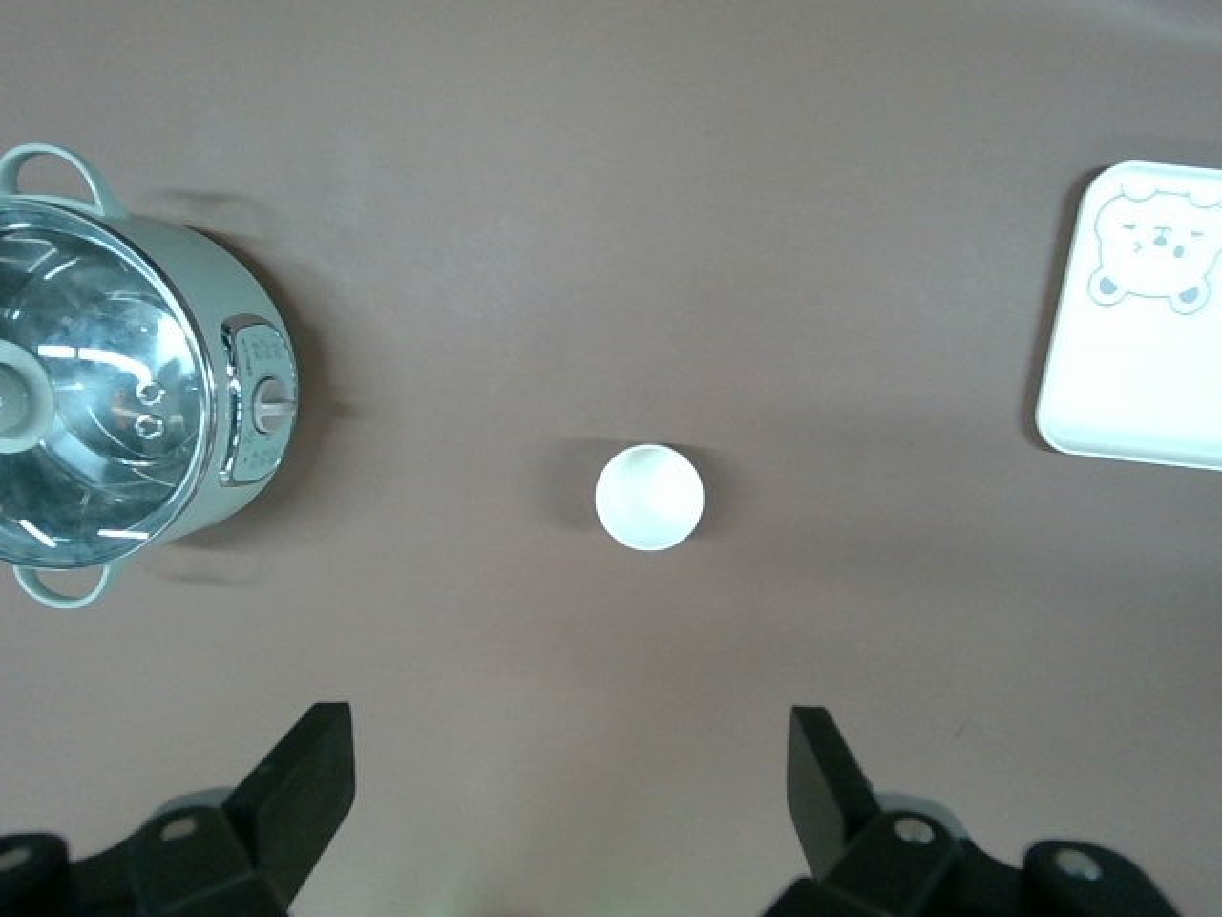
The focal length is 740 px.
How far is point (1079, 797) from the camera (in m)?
0.644
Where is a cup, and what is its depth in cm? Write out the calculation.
Location: (652, 491)
Edges: (596, 497), (703, 497)
Size in pixels = 703 - 596 = 107 px
Actual size: about 7.6 cm
Depth = focal length * actual size / size in pixels = 740 * 7.6 / 107 = 52.6 cm
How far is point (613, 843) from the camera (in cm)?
67.0
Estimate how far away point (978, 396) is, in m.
0.587
